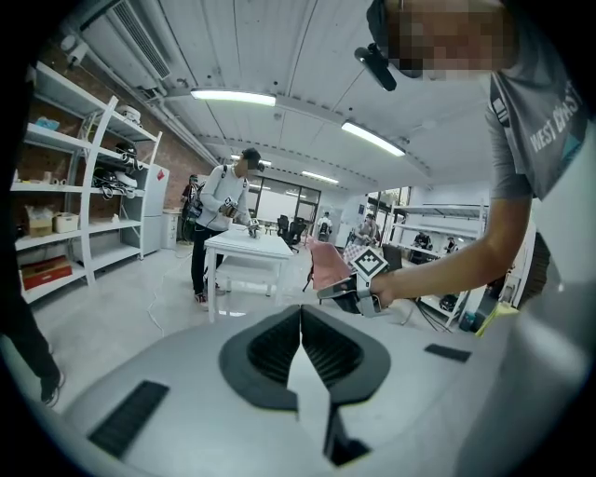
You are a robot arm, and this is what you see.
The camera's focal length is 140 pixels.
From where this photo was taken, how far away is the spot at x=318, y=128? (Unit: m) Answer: 2.26
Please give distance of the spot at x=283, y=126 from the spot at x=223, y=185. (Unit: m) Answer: 2.16
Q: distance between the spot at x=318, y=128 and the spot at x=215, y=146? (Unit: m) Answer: 3.23
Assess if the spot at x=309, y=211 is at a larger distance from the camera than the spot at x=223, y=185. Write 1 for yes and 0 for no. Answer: 1
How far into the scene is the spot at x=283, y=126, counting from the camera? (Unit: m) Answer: 2.37
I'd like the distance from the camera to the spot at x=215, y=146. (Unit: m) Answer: 3.49
